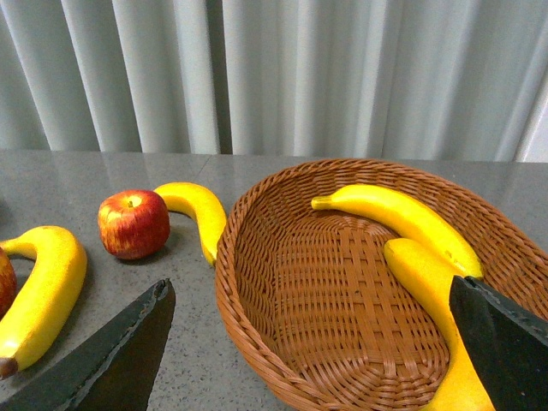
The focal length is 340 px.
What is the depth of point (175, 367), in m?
0.254
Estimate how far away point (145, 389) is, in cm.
8.4
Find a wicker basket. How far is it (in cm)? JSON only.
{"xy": [317, 312], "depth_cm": 28.3}
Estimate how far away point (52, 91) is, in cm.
60.9
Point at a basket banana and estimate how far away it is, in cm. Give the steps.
Location: (390, 207)
Opposite edges: (336, 191), (473, 251)
Size in the image = sqrt((473 - 336)^2 + (251 - 191)^2) = 150 px
Real size: about 15.7 cm
Depth = focal length * real size / size in the image = 340 * 15.7 / 150 = 35.6 cm
